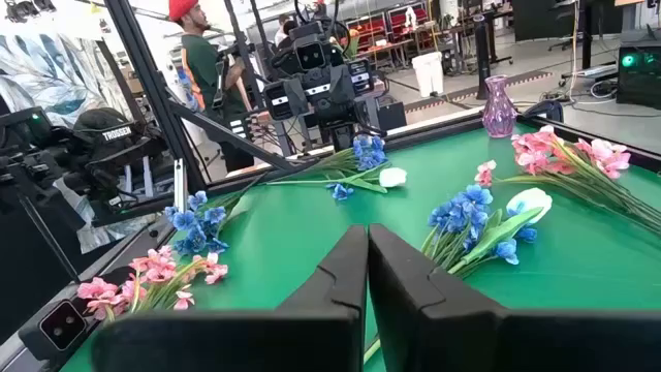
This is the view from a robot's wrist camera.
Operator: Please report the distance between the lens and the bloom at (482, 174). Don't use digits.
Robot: Four hundred sixty-nine millimetres.
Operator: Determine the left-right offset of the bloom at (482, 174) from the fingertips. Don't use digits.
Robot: Two hundred four millimetres to the right.
